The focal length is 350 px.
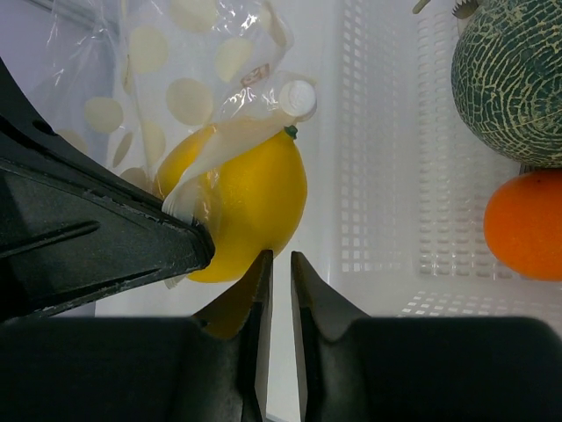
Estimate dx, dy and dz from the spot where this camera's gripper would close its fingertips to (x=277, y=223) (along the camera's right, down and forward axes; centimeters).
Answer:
(-0.1, -1.5, 0.2)

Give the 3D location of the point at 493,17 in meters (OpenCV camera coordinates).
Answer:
(0.112, -0.106, 0.182)

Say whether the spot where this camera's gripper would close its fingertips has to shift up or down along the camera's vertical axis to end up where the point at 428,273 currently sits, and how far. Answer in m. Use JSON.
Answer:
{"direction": "down", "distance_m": 0.035}

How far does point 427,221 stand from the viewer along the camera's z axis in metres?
0.32

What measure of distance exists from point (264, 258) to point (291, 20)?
0.42m

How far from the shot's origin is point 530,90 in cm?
17.4

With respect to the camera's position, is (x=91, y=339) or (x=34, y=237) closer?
(x=91, y=339)

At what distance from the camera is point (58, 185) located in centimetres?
10.7

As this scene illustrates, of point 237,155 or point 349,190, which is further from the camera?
point 349,190

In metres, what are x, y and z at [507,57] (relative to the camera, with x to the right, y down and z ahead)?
(0.115, -0.081, 0.175)

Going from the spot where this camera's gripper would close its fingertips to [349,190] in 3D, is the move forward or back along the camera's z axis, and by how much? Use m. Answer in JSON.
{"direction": "forward", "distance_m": 0.137}

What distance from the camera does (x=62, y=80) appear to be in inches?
28.42

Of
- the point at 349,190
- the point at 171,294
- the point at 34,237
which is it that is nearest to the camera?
the point at 34,237

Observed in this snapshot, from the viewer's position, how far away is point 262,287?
104 millimetres

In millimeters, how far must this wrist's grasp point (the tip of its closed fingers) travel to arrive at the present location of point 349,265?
145

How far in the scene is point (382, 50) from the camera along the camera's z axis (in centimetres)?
36.6

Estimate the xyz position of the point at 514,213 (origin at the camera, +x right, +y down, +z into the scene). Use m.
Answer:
(0.148, -0.001, 0.219)

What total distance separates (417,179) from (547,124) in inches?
6.06

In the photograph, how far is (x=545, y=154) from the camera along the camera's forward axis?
0.19m

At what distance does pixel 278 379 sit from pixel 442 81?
373 millimetres

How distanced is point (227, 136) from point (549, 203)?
197 mm

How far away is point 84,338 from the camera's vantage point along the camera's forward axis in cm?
3.3

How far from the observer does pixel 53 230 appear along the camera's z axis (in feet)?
0.37

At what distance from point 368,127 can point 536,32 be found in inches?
6.28

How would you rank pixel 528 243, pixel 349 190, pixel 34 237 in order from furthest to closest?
1. pixel 349 190
2. pixel 528 243
3. pixel 34 237

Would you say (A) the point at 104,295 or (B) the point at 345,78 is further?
(B) the point at 345,78
